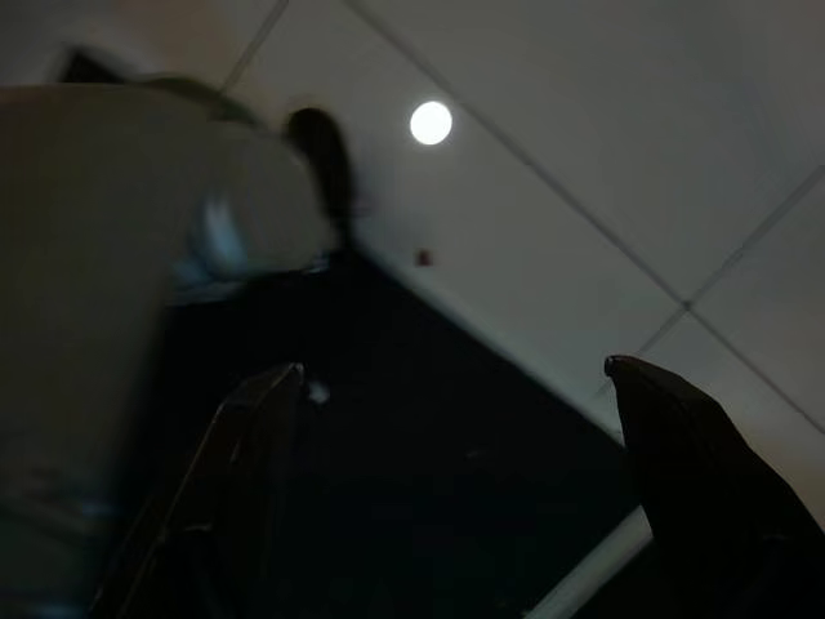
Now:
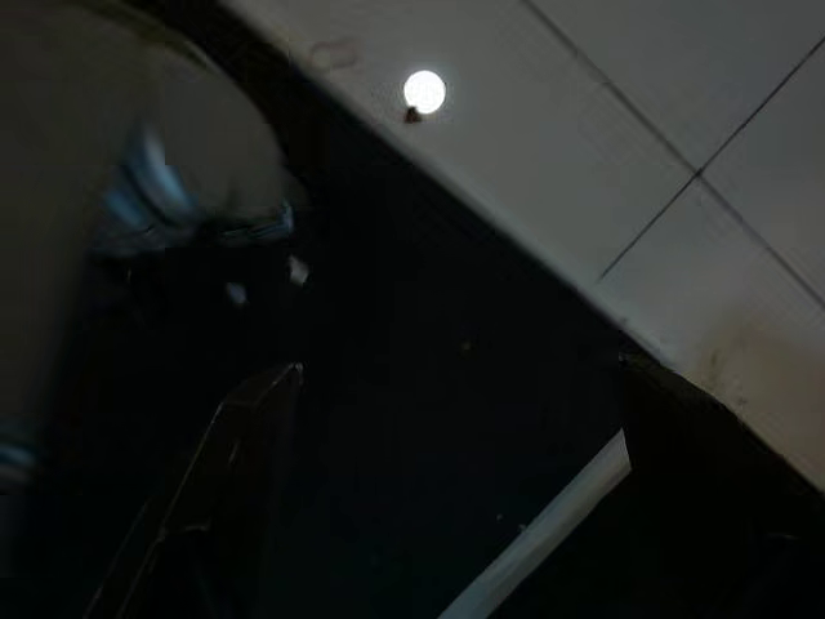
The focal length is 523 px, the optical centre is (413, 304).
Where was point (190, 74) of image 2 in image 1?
moved
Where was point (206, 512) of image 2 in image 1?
on the gripper
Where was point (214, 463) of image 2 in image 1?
on the gripper
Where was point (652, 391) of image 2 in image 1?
on the gripper
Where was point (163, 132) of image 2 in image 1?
moved
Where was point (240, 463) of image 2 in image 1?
on the gripper
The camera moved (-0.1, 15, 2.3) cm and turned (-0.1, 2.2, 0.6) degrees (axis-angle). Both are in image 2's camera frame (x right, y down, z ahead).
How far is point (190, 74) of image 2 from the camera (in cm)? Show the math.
Match in image 1: it moved, so can't triangulate
Depth ≈ 26.5 cm
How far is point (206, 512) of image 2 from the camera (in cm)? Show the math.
Match in image 1: it moves with the camera, so can't triangulate
Depth ≈ 6.7 cm
